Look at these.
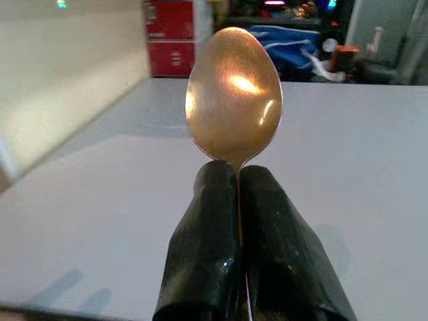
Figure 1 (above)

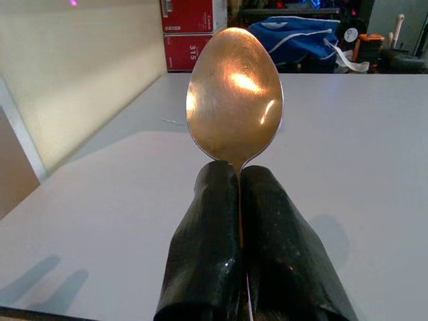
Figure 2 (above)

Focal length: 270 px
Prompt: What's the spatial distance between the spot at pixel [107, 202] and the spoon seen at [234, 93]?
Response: 23.1 cm.

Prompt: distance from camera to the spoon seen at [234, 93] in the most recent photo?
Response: 11.7 cm.

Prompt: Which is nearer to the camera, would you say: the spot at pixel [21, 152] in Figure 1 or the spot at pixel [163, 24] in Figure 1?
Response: The spot at pixel [21, 152] in Figure 1.

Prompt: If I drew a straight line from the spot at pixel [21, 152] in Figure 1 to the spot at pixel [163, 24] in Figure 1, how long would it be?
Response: 59.1 cm.

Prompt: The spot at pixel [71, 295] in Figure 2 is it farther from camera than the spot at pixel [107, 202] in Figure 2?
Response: No.

